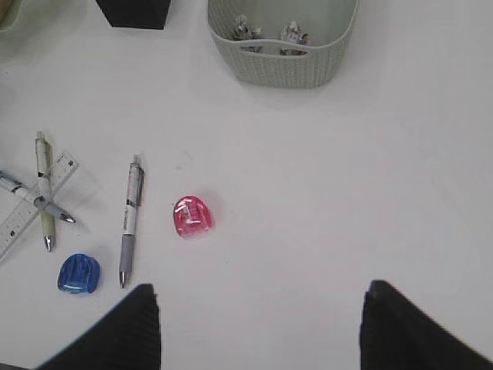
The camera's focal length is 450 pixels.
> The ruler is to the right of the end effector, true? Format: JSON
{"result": false}
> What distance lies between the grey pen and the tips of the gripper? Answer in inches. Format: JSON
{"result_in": 15.3}
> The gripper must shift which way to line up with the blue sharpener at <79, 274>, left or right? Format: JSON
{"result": "left"}
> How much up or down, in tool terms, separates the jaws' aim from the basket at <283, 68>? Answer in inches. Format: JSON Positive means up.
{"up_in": 0.2}
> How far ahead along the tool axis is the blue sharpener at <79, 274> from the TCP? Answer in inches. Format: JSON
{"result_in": 11.6}
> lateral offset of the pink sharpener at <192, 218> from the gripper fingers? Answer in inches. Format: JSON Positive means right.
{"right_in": -2.5}
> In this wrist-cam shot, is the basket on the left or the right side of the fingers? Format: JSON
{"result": "right"}
